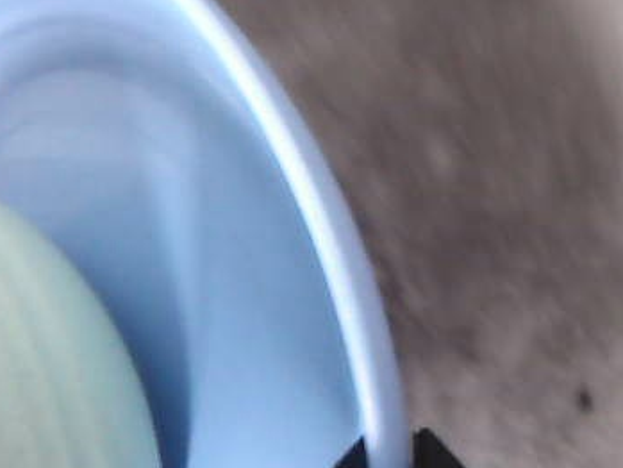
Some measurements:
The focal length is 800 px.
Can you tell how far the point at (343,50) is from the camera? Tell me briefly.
About 170 millimetres.
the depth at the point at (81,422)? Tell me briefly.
About 125 millimetres.
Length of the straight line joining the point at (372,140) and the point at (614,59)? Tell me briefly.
About 51 millimetres.
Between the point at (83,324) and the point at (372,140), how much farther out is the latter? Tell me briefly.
Around 27 millimetres, I think.
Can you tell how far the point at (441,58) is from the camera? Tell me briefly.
157 millimetres.
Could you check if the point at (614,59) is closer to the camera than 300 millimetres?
yep
